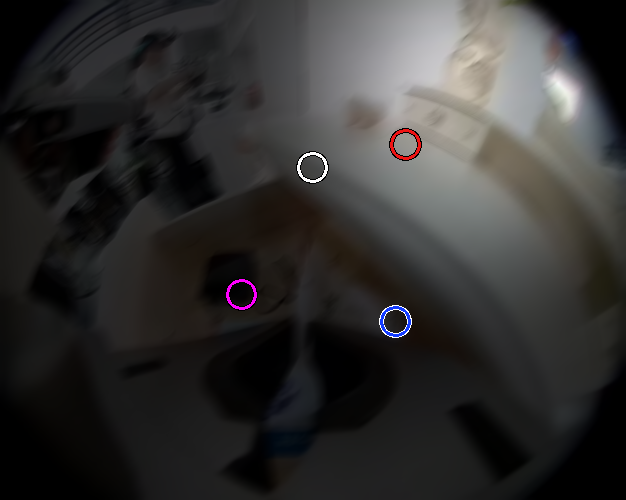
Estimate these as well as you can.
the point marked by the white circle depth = 3.3 inches
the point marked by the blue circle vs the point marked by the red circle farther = The point marked by the blue circle
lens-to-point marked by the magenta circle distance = 6.4 inches
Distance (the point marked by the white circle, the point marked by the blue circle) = 7.2 inches
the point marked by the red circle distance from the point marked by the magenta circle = 9.9 inches
